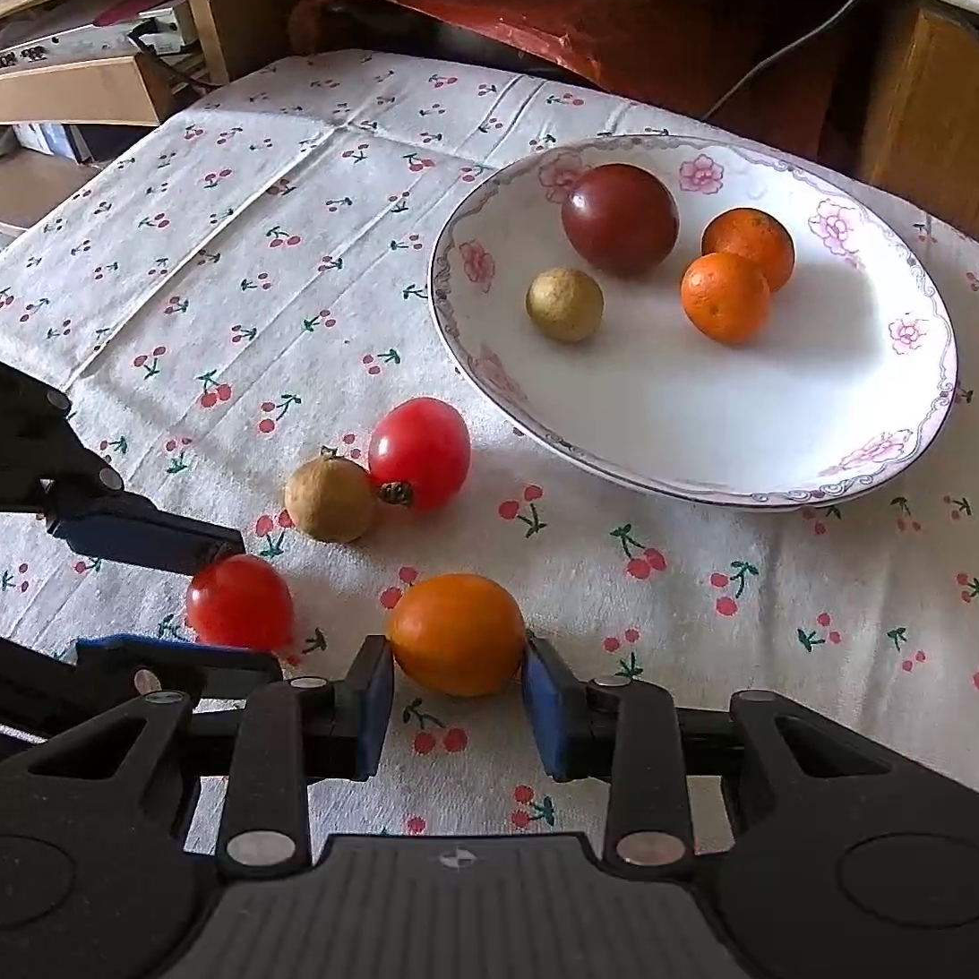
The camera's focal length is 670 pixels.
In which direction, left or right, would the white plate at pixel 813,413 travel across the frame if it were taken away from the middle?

right

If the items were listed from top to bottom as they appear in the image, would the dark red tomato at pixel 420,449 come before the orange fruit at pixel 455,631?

yes

